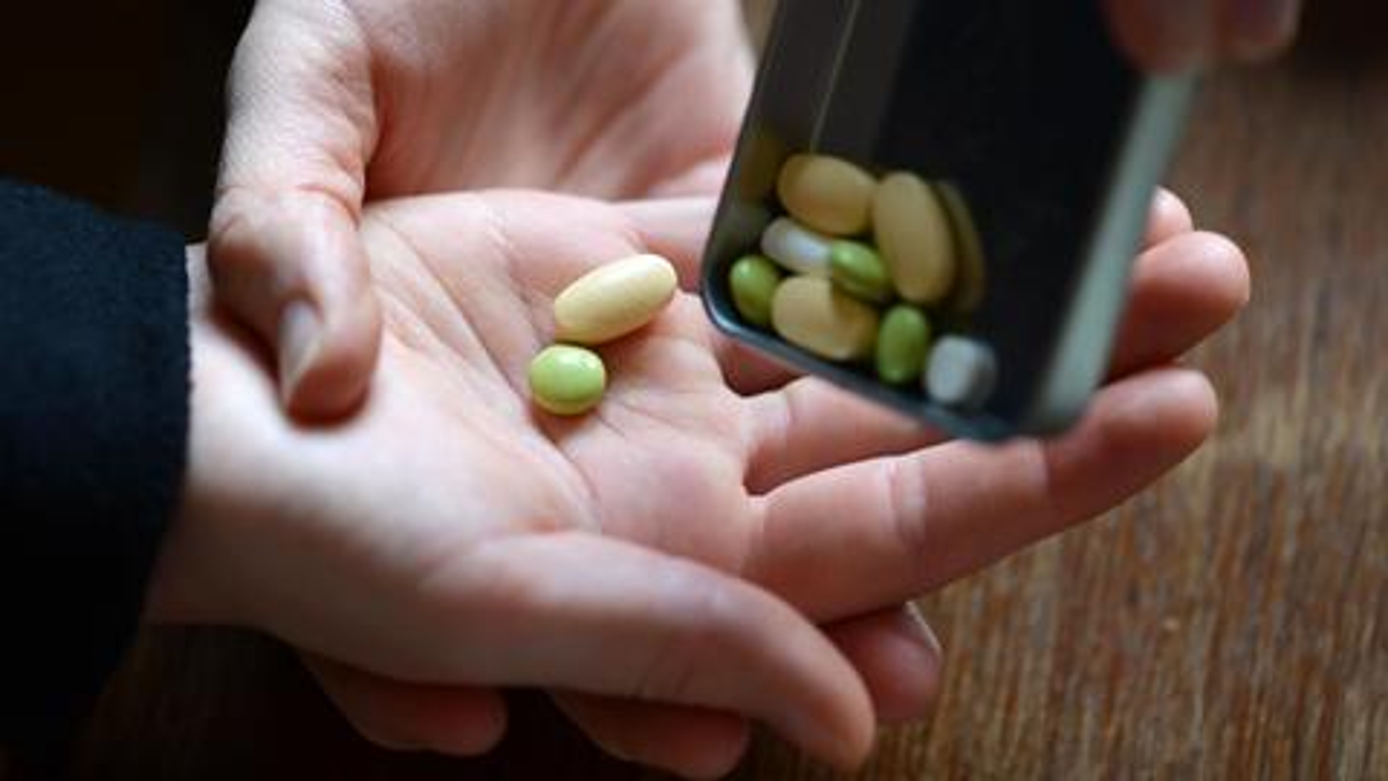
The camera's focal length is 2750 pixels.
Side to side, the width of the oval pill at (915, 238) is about 1.1 cm.
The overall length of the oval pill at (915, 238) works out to 1.9 cm.
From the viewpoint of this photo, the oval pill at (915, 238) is 39.4 cm away.
